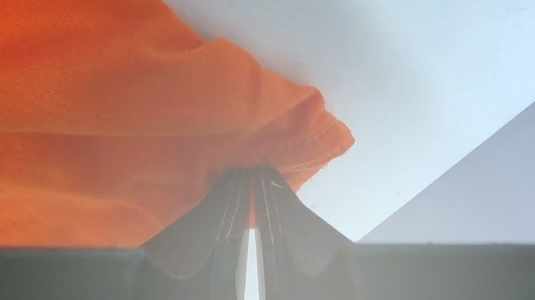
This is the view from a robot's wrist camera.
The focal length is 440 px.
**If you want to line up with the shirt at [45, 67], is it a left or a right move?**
left

